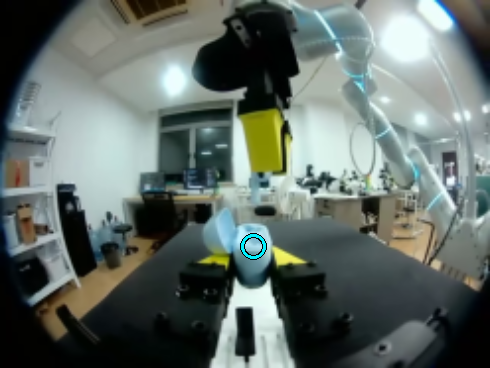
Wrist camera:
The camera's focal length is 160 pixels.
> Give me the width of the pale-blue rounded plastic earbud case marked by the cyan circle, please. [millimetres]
24 mm
